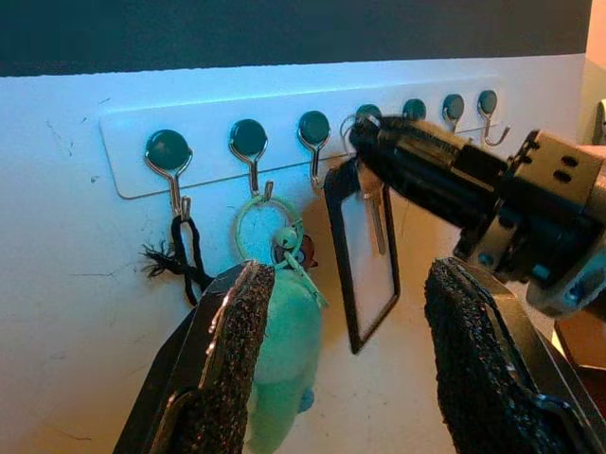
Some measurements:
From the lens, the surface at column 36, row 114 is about 6.1 in away.
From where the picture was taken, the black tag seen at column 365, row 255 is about 8.7 in away.
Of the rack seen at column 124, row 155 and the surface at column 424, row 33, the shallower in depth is the rack seen at column 124, row 155.
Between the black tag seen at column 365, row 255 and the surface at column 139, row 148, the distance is 5.2 in.
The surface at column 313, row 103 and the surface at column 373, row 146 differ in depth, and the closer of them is the surface at column 373, row 146.
